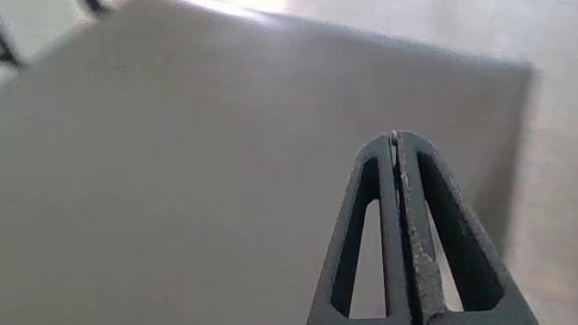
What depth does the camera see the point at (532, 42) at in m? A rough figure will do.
roughly 1.4 m
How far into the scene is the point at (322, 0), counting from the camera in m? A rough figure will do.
roughly 1.8 m
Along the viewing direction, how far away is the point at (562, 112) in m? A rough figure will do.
roughly 1.2 m
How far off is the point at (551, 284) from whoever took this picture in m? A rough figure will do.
roughly 0.9 m
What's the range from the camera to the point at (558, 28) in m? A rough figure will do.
roughly 1.5 m
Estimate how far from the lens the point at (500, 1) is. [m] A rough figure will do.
roughly 1.6 m
